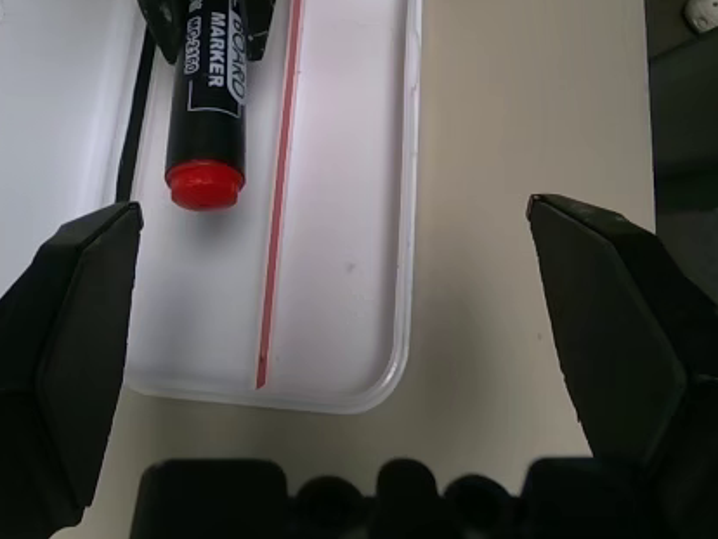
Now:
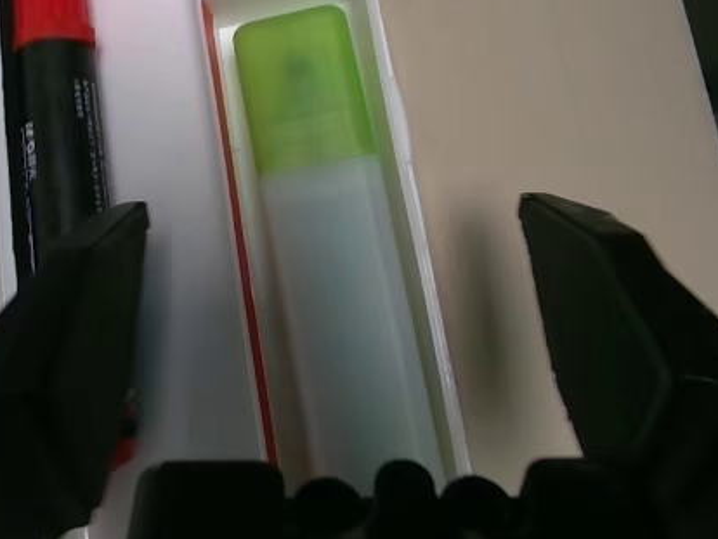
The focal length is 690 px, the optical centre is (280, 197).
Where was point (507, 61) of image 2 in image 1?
[510, 46]
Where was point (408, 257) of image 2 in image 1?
[403, 157]
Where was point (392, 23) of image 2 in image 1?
[431, 7]
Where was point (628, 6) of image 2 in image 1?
[611, 24]
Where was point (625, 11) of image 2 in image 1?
[607, 27]
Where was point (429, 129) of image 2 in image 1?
[441, 81]
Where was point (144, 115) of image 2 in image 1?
hidden
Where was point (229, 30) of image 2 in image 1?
out of view
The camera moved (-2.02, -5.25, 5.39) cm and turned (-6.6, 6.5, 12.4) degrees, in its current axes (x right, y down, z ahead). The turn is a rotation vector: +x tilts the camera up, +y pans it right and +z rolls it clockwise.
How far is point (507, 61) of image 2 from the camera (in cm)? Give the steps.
Same point in image 1: (510, 46)
Lens distortion: small
Without the rotation = (510, 46) rotated by (6.6, -6.5, -12.4) degrees = (387, -72)
Parallax in y = -72 - 61 = -133 px
Pixels from centre = -72 - 197 = -269 px
Depth = (focal length * move down - pixels from centre * move ahead) / parallax = (690 * (-5.25) - (-269) * 5.39) / (-133) = (-3622.5 - (-1449.91)) / (-133) = -2172.59 / (-133) = 16.3 cm
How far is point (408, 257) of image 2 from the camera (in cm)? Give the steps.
Same point in image 1: (403, 157)
Lens distortion: small
Without the rotation = (403, 157) rotated by (6.6, -6.5, -12.4) degrees = (305, 61)
Parallax in y = 61 - 257 = -196 px
Pixels from centre = 61 - 197 = -136 px
Depth = (focal length * move down - pixels from centre * move ahead) / parallax = (690 * (-5.25) - (-136) * 5.39) / (-196) = (-3622.5 - (-733.04)) / (-196) = -2889.46 / (-196) = 14.7 cm
